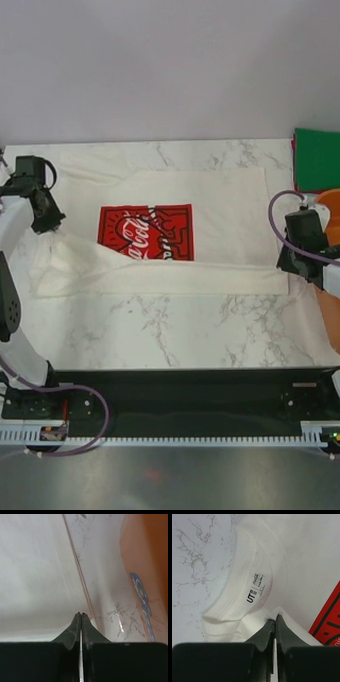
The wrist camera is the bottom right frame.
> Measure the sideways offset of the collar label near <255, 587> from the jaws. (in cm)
Left by 3.2 centimetres.
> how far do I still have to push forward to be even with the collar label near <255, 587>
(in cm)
7.5 centimetres.
